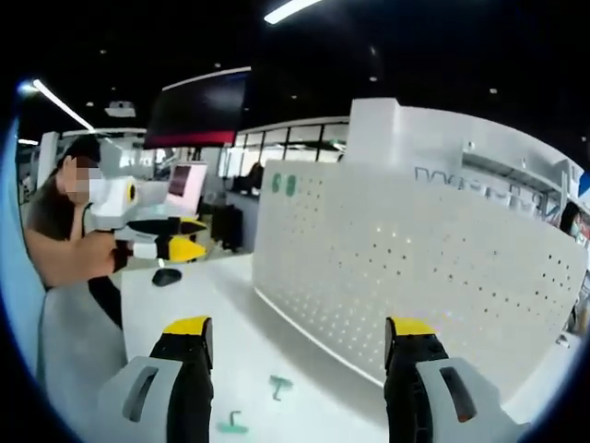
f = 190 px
depth excess of the white table seen at x=184, y=295 over the white pegboard seen at x=415, y=258 ... 20 cm
camera range to the spot at x=394, y=143 ... 227 cm
nearer the camera, the spot at x=442, y=100 or the spot at x=362, y=179 ... the spot at x=362, y=179
the spot at x=377, y=121 distance to camera ... 231 cm
